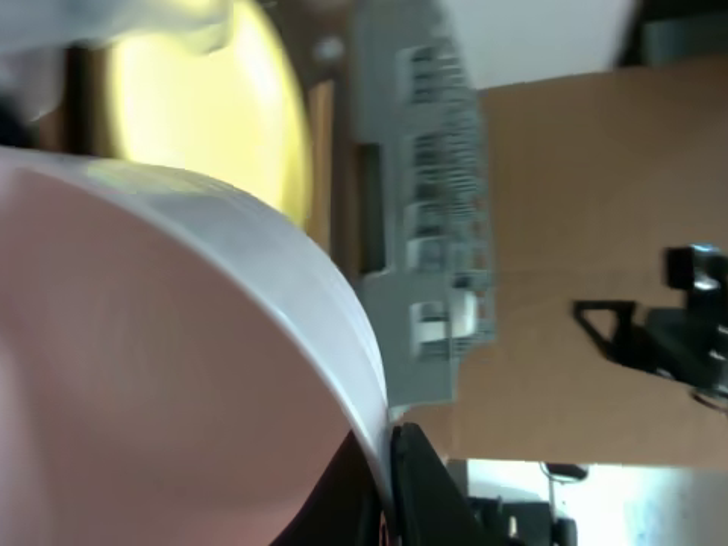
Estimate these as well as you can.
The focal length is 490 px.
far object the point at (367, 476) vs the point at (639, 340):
The point at (639, 340).
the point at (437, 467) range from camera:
7.2 cm.
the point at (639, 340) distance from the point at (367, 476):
48.5 cm.
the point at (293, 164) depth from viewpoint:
37.5 cm.
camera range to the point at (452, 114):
59.2 cm.
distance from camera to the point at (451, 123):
58.0 cm.
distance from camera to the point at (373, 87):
55.7 cm.
